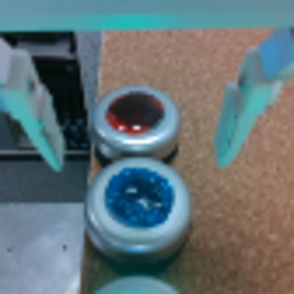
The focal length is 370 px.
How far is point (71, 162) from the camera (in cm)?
185.8
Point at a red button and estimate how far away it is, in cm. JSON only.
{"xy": [134, 113], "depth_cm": 26.5}
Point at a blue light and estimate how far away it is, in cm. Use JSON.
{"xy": [134, 197], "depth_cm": 22.3}
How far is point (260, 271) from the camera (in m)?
0.24
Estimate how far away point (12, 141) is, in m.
1.74
